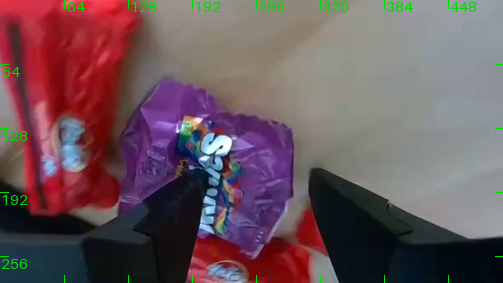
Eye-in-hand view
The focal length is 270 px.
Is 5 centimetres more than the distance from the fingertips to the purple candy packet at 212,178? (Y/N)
Y
